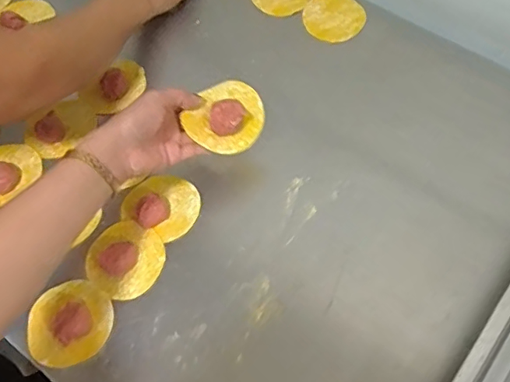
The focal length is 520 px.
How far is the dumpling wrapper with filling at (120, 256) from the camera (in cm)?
54.9
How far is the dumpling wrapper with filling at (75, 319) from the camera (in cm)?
52.1
